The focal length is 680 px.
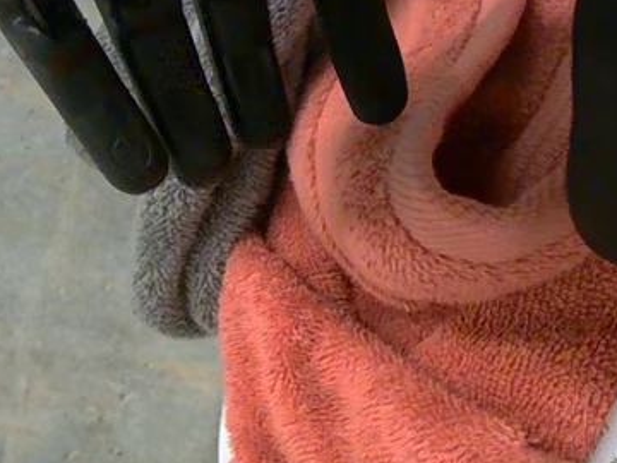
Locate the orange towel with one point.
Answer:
[408, 420]

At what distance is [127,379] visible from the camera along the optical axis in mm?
449

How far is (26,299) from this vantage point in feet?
1.402

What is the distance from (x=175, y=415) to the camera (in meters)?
0.461

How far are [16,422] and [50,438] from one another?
2.3cm

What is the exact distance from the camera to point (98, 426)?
0.442 meters

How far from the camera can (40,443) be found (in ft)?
1.409

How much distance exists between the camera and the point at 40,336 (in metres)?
0.430

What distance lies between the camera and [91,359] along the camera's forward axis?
0.441m

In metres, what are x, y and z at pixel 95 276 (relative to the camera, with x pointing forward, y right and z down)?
(0.443, -0.139, 0.030)

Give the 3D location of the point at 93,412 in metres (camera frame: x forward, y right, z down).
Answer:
(0.441, -0.141, 0.118)

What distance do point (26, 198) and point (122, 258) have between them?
0.231 ft

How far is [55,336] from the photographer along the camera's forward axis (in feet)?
1.422
